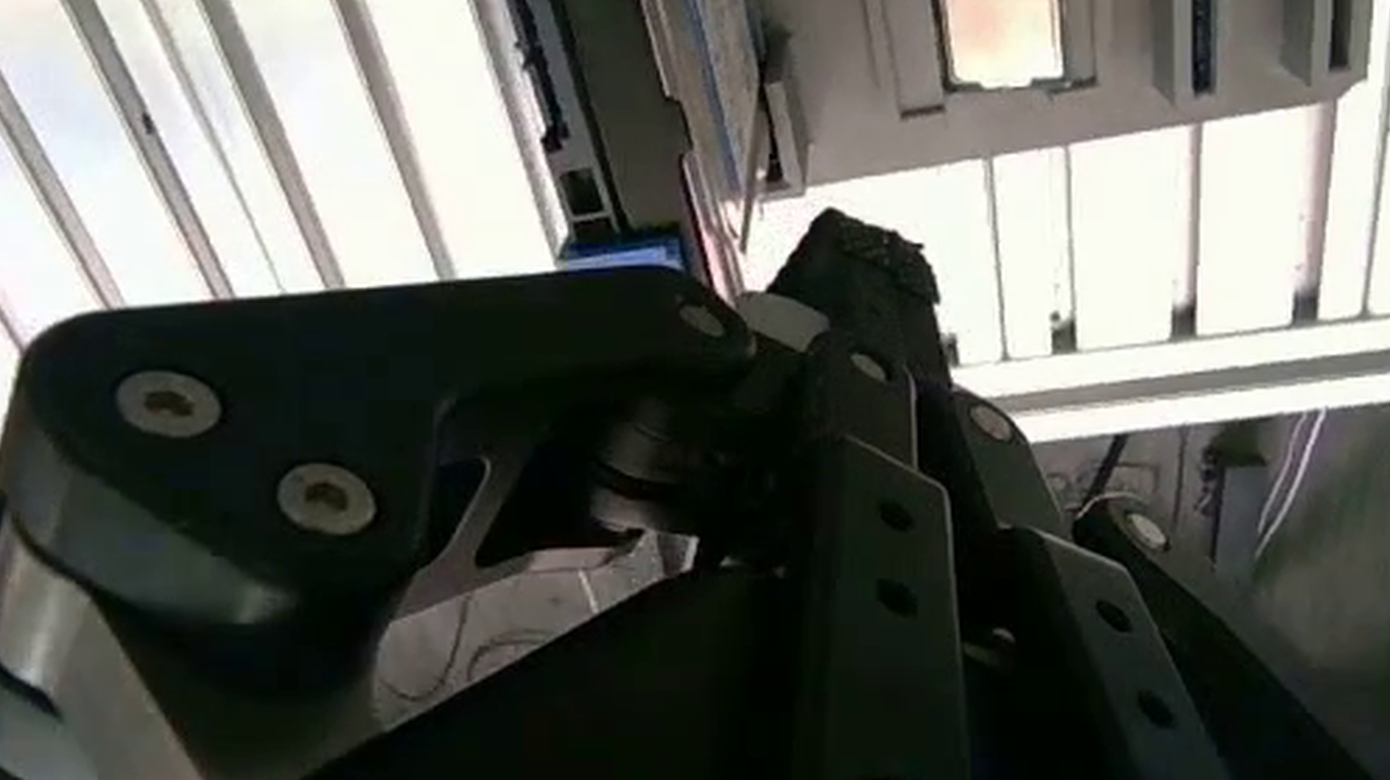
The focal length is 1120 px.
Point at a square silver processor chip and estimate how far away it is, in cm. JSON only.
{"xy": [999, 12], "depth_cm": 30.1}
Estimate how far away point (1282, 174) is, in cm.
34.3
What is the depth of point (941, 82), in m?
0.31
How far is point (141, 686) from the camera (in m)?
0.07
